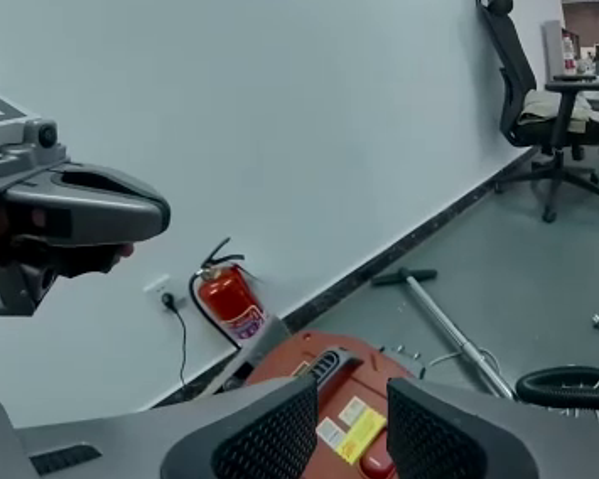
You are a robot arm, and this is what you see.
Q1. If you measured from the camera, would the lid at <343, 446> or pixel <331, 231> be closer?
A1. Closer: the lid at <343, 446>

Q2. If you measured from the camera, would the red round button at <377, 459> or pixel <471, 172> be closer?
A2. Closer: the red round button at <377, 459>

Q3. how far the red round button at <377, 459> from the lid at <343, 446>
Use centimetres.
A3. Approximately 4.0 cm.

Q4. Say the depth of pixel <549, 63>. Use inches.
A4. The depth is 46.2 in.

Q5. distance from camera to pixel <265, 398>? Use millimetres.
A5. Approximately 81 mm.

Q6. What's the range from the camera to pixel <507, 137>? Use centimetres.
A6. Somewhere near 96.4 cm.

